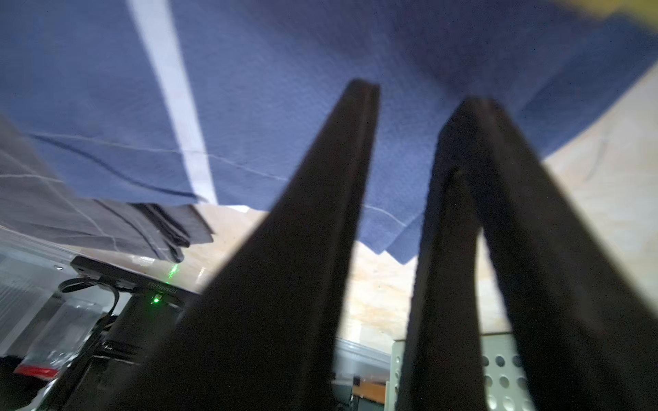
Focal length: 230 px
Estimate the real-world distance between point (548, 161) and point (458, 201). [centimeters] It comes to 6.3 centimeters.
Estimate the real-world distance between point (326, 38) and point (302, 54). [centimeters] It comes to 1.0 centimeters.
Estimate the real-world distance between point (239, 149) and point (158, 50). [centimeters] It comes to 4.6 centimeters.
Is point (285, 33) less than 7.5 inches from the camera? Yep
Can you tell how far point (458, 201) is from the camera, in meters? That's 0.078 meters.
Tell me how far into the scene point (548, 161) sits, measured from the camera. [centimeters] Approximately 10.3 centimeters.
